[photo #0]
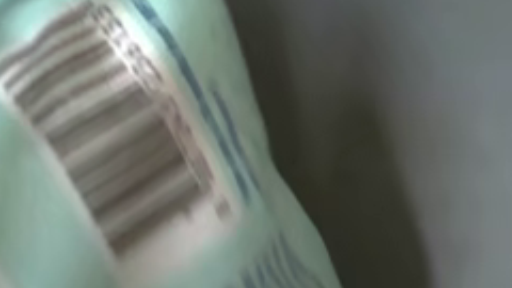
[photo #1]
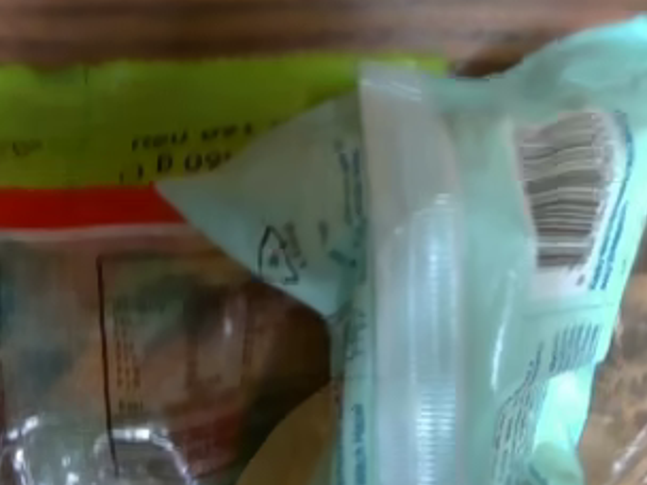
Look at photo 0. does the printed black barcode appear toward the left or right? left
